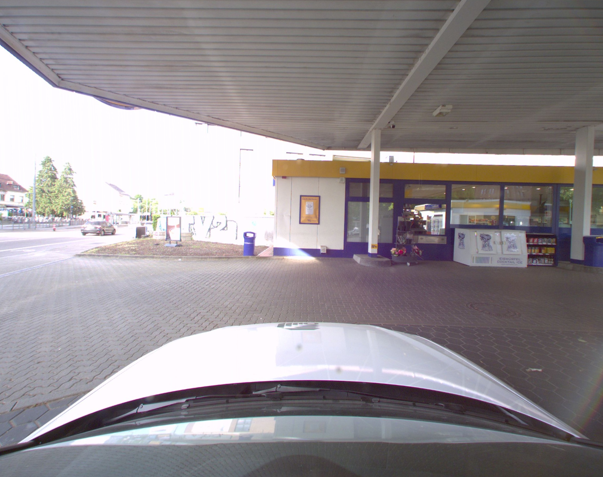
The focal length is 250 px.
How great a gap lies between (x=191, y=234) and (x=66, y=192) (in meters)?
67.0

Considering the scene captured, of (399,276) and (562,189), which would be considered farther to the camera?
(562,189)

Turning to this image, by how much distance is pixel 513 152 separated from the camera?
35.0 ft

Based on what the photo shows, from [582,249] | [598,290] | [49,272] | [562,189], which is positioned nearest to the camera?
[598,290]

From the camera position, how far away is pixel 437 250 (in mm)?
9424

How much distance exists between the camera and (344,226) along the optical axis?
30.7 feet

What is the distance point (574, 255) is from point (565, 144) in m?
4.64

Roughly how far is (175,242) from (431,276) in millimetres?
14480

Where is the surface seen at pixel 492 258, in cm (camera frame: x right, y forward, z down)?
(621, 844, 63)

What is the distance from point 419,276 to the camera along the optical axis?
22.5 ft

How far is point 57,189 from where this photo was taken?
6023 centimetres

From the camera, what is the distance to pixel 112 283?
20.8 feet

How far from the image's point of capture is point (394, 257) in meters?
8.32

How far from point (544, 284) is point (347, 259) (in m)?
5.08

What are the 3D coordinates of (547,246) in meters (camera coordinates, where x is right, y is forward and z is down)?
(8.40, 8.89, 0.25)

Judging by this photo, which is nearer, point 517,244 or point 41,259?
point 517,244

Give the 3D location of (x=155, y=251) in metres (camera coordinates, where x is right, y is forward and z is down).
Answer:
(-6.35, 10.84, 0.55)

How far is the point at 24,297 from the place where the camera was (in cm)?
518

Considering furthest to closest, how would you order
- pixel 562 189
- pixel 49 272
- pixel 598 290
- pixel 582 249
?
pixel 562 189
pixel 582 249
pixel 49 272
pixel 598 290

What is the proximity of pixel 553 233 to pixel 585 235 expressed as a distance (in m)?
0.74

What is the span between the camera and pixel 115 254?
10578mm

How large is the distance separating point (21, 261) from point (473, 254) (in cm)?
1693

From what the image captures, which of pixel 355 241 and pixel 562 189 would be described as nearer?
pixel 355 241
